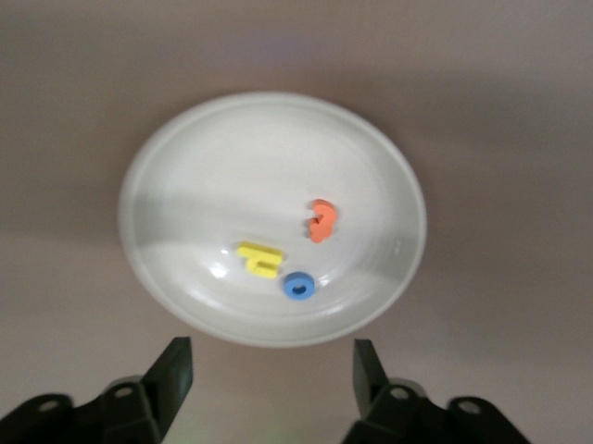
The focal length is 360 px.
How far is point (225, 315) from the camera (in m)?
0.293
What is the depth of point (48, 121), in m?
0.225
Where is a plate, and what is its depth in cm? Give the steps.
Location: (250, 176)
Opposite edges: (119, 219), (425, 219)
Size in the image = 425 - 119 = 306 px
True size ≈ 20.0 cm
Distance = focal length × true size / size in the image = 360 × 20.0 / 306 = 23.5 cm
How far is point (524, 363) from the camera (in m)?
0.340
